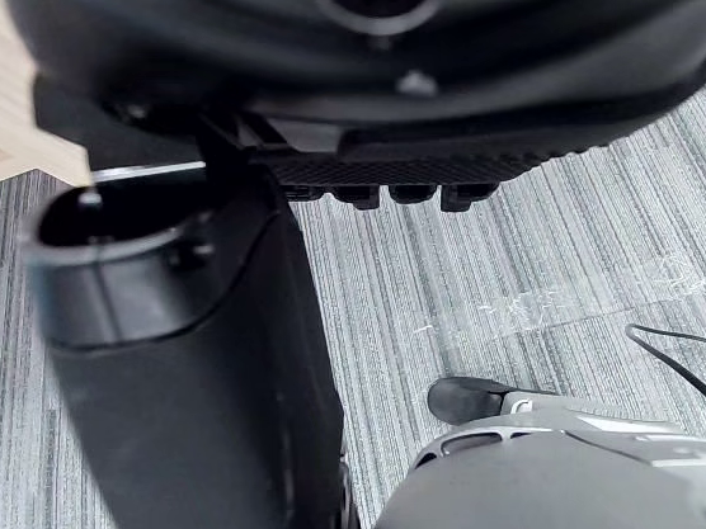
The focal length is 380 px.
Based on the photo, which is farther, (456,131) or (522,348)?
(522,348)

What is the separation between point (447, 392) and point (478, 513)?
0.51 meters

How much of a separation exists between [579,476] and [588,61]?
79mm

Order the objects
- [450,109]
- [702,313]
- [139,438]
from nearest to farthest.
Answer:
1. [139,438]
2. [450,109]
3. [702,313]

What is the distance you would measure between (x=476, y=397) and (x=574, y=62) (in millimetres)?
510

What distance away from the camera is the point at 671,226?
1.886 ft

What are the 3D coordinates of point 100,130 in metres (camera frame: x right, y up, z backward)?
(-0.058, 0.031, -0.090)

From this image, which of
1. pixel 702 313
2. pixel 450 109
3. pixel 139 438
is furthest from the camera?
pixel 702 313

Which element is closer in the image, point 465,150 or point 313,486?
point 313,486

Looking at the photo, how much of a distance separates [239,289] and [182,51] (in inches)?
2.36

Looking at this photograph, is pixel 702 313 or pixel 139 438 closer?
pixel 139 438

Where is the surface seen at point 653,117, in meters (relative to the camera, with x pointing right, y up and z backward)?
(0.062, 0.030, -0.080)

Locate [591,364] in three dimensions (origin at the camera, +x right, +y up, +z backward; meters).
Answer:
(0.342, -0.145, -0.549)

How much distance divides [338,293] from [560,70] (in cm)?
59.0

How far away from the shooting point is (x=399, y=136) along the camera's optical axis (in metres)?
0.07

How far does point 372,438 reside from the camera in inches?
22.88

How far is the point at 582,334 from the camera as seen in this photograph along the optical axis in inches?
22.10

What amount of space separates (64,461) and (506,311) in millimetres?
780

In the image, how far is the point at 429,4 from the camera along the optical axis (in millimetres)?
72

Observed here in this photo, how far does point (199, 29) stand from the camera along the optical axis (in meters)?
0.08

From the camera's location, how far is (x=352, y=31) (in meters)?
0.08

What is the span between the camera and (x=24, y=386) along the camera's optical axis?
70.8 centimetres

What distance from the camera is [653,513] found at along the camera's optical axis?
65 millimetres
